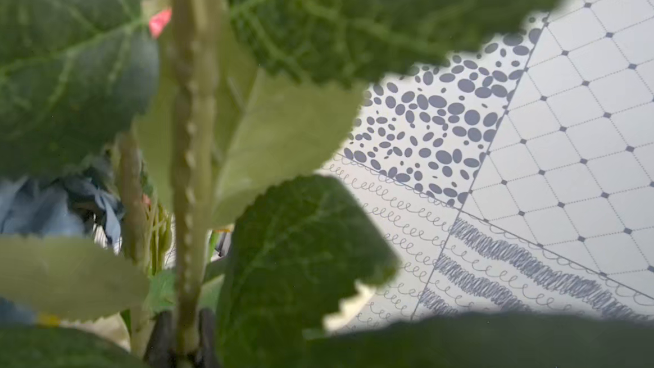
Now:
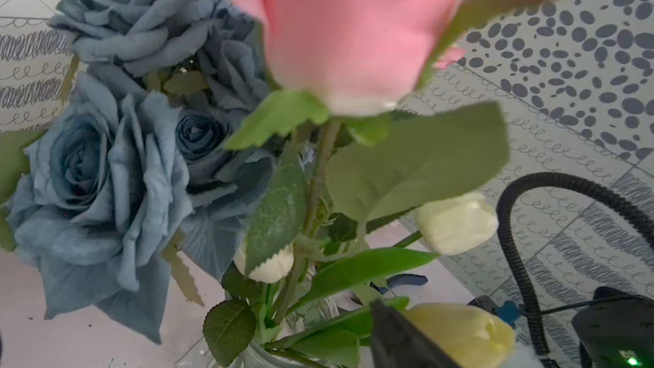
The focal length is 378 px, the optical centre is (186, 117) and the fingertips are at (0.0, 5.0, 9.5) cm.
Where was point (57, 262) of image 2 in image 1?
out of view
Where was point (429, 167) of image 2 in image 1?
[261, 92]
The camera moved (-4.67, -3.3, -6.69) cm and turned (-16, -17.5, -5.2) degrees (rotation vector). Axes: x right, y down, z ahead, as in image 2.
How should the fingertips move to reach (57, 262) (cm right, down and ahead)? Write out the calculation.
In image 1: out of view, so can't triangulate
Depth ≈ 13.0 cm
Right of the camera ≈ -4.5 cm
Down from the camera ≈ 4.7 cm
From the fingertips = (right, down, depth) - fingertips = (-4.5, 4.7, 13.0) - (0.0, 5.0, 9.5) = (-4.5, -0.3, 3.5) cm
Is that point where the fingertips would close? no
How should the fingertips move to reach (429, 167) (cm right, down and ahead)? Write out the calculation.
In image 1: (261, 92)
Lens distortion: small
Without the rotation = (261, 92) rotated by (16, 17.5, 5.2) degrees = (411, -16)
Parallax in y = -16 - 167 = -183 px
Pixels from centre = -16 - 117 = -133 px
Depth = (focal length · move down - pixels from centre · move ahead) / parallax = (378 · (-3.3) - (-133) · (-6.69)) / (-183) = (-1247.4 - 889.77) / (-183) = -2137.17 / (-183) = 11.7 cm
Right of the camera = (x - centre x) · depth / focal length = (429 - 186) · 11.7 / 378 = 7.5 cm
Down from the camera = (y - centre y) · depth / focal length = (167 - 117) · 11.7 / 378 = 1.5 cm
From the fingertips = (right, down, depth) - fingertips = (7.5, 1.5, 11.7) - (0.0, 5.0, 9.5) = (7.5, -3.5, 2.2) cm
Is that point where the fingertips would close? no
